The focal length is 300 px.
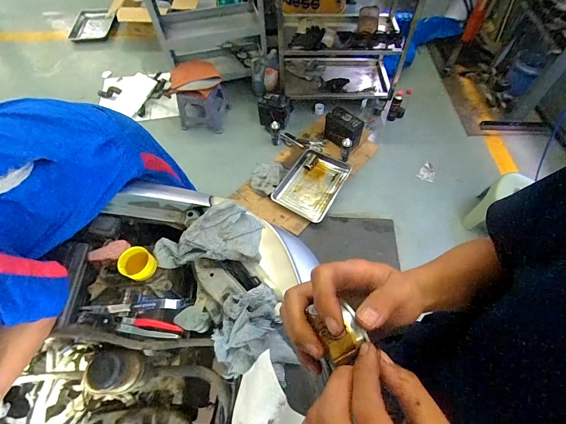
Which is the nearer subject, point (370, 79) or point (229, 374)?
point (229, 374)

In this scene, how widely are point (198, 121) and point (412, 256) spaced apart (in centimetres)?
170.6

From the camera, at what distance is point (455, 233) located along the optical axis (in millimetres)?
1871

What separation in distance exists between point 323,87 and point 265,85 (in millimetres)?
439

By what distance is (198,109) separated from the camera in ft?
7.007

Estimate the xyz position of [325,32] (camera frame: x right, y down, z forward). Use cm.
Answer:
(27.8, -115.7, 194.7)

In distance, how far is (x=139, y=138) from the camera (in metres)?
0.874

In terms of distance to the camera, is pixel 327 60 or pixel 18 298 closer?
pixel 18 298

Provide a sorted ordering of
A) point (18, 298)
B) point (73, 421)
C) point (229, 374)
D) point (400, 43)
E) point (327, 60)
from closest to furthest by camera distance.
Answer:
point (18, 298)
point (229, 374)
point (73, 421)
point (400, 43)
point (327, 60)

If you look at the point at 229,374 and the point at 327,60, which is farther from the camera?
the point at 327,60

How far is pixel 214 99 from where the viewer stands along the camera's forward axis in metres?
2.126

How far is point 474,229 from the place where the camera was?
180.8 cm

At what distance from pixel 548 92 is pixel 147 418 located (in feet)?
9.578

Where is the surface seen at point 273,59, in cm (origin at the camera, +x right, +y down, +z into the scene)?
(-6.2, -111.9, 223.5)

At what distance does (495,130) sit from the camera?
2.288 m

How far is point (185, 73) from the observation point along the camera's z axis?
7.067ft

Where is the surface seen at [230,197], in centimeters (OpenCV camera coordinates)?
(-32.3, -9.1, 194.2)

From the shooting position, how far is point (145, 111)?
7.829 feet

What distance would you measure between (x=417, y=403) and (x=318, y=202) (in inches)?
66.39

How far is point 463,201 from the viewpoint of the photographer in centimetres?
196.3

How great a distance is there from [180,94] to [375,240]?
1.555 m

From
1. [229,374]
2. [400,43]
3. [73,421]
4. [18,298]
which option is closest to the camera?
[18,298]

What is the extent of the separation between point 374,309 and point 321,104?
85.47 inches
